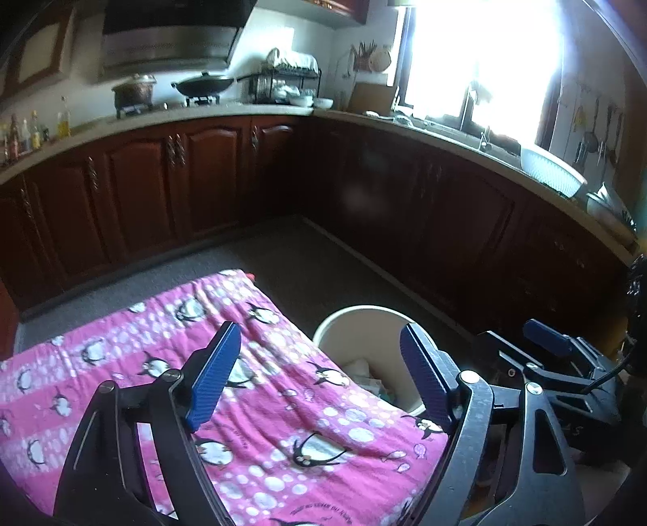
For this image, determine the depth of the spot at x=267, y=434. Roughly is fine.
=> About 23 centimetres from the camera.
What is the distance between the camera and the spot at x=365, y=350? Roughly is fine.
=> It's about 62 centimetres away.
In the actual world, the spot at x=267, y=434 is how far from the spot at x=365, y=350? Roughly is fine.
=> roughly 43 centimetres
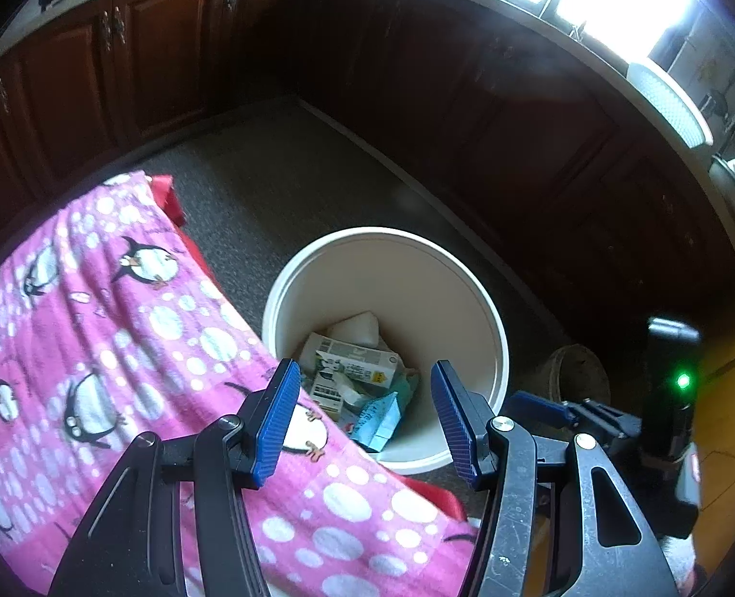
For this image, determine the depth of the spot at x=603, y=239. Roughly is fine.
=> About 68 centimetres from the camera.
What is the distance between the camera and the spot at x=267, y=180? Roughly is fine.
=> It's about 96 centimetres away.
In the actual world, the spot at x=305, y=191 is how far from the spot at x=263, y=126? Roughly is fine.
=> roughly 47 centimetres
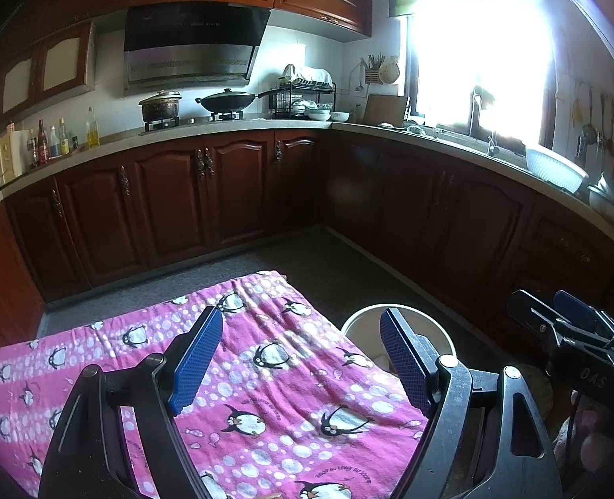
For this image, determine the depth of the spot at x=498, y=217. Roughly is fine.
=> About 79 centimetres from the camera.
What is the distance between the camera and the spot at x=338, y=185? Roughly is fine.
=> It's about 157 centimetres away.
In the actual world, the spot at x=93, y=199 is how far from the spot at x=498, y=217? Roughly is fine.
=> roughly 183 centimetres
